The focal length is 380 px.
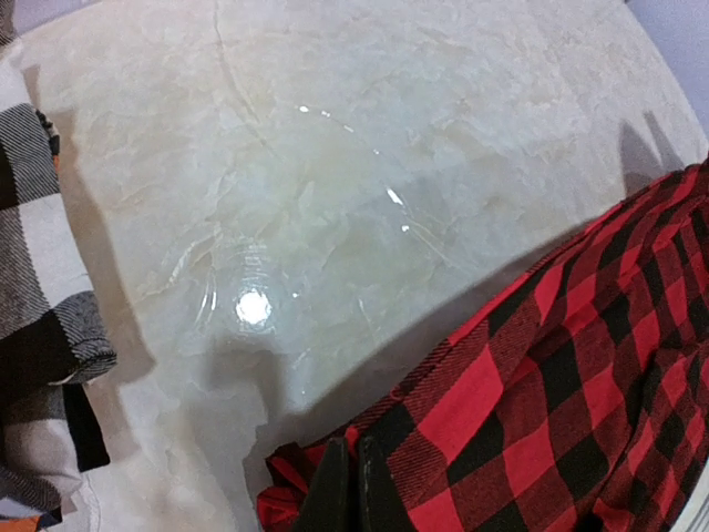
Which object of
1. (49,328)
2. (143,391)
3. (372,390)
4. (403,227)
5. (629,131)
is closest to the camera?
(49,328)

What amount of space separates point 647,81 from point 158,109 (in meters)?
0.573

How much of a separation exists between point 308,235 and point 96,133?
141 millimetres

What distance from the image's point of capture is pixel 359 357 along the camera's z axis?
0.628ft

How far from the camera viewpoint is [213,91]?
0.658 ft

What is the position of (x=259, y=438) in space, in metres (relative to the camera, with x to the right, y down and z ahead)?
(-0.046, 0.089, 0.169)

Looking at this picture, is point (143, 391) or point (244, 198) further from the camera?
point (244, 198)

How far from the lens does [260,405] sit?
17.3cm

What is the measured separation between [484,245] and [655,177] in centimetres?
27.4

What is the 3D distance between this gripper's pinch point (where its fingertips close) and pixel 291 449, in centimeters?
7.2

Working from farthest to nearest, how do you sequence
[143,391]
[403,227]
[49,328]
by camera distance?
[403,227] → [143,391] → [49,328]

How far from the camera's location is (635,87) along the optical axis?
34.9 centimetres

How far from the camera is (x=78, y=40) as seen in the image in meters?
0.182

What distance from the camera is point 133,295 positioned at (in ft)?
0.548

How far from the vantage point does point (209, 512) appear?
15.3cm

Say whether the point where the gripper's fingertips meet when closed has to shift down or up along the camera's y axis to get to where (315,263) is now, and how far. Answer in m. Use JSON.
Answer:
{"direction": "up", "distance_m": 0.051}

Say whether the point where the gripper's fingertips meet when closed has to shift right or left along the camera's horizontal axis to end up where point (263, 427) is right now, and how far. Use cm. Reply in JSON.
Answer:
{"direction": "left", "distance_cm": 4.4}

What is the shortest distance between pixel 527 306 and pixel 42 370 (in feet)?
0.686

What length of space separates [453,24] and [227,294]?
0.907ft

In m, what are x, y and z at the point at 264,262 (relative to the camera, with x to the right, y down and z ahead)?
(-0.045, 0.001, 0.189)

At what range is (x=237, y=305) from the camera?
18.1 centimetres

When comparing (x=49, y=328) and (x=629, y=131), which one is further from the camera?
(x=629, y=131)

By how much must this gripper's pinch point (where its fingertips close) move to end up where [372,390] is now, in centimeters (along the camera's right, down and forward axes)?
(1.1, 1.6, 9.7)

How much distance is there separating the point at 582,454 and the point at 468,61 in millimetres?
310

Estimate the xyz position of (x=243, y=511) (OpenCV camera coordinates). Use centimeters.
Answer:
(-5.6, 12.9, 15.8)

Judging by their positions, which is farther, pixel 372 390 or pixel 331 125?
pixel 331 125

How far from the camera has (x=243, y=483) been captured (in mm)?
162
